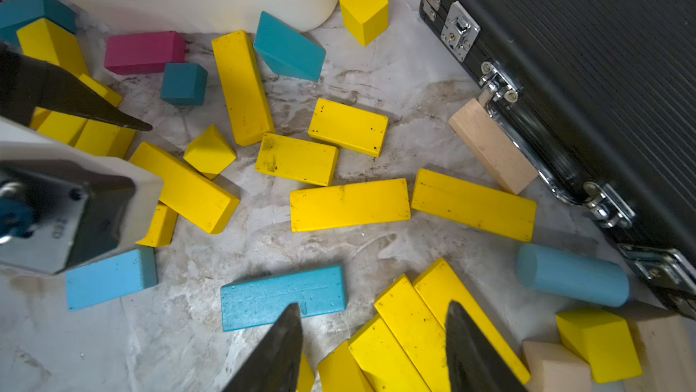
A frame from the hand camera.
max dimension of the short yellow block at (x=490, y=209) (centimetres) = 9.1
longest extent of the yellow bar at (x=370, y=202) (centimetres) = 9.0
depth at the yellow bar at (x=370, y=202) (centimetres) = 20.8
